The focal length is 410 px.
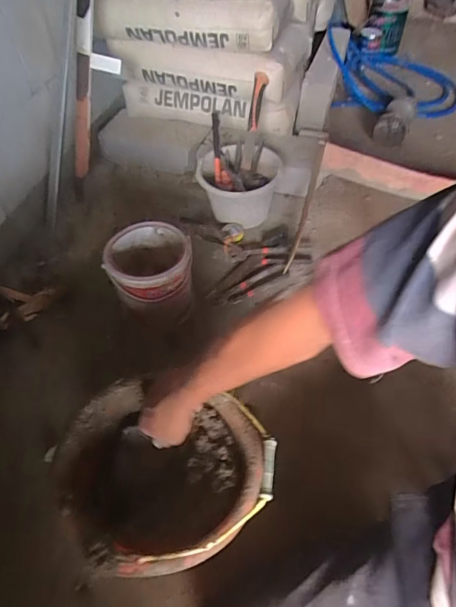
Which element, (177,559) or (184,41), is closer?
(177,559)

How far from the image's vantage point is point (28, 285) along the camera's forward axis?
40.81 inches

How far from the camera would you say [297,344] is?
0.427 m

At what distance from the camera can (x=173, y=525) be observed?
24.09 inches

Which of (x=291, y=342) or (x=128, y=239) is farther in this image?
(x=128, y=239)

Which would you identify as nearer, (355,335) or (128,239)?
(355,335)

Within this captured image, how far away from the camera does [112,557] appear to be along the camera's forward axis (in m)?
0.497

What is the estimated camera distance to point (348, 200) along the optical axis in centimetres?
118.7

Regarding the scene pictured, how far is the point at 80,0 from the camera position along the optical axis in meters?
0.939

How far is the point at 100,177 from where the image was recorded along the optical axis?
1357 millimetres

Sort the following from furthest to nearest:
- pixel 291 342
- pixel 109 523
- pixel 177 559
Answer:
pixel 109 523
pixel 177 559
pixel 291 342

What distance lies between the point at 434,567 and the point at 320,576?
0.129 metres

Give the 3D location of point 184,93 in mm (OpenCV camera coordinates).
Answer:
(-130, -632, 1211)

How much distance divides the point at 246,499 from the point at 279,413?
0.279 m

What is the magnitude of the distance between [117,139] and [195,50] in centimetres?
37.1

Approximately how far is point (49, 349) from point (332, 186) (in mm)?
891

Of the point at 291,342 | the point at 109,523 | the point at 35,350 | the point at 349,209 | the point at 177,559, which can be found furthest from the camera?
the point at 349,209

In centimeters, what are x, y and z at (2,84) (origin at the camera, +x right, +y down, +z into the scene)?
(-57.4, -55.9, 104.1)

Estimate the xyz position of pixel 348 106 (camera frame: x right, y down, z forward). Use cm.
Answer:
(44.2, -72.5, 146.0)

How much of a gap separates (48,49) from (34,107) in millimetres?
150

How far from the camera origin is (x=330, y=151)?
106.7cm

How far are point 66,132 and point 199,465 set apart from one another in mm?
982

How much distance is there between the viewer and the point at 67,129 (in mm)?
1138
